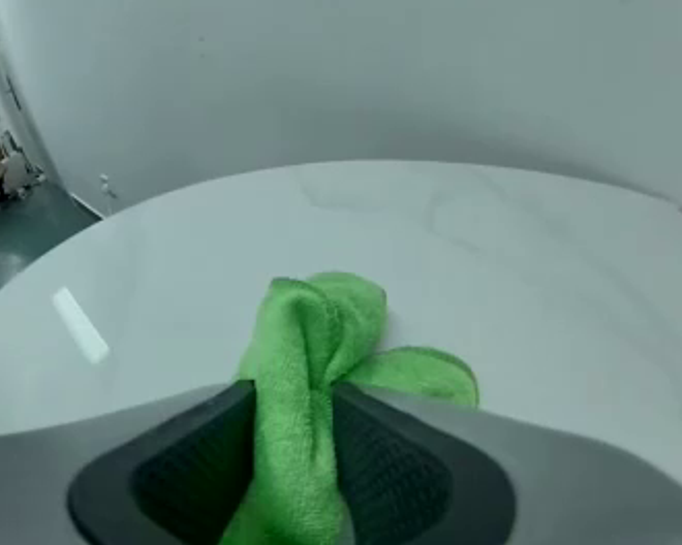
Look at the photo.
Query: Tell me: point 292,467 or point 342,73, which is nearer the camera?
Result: point 292,467
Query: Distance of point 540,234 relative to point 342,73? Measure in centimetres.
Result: 30.1 cm
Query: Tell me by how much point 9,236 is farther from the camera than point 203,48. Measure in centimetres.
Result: 123.4 cm
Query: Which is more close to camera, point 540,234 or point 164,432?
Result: point 164,432
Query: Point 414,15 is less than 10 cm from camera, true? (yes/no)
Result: no
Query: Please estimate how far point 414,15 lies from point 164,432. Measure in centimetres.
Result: 39.5 cm
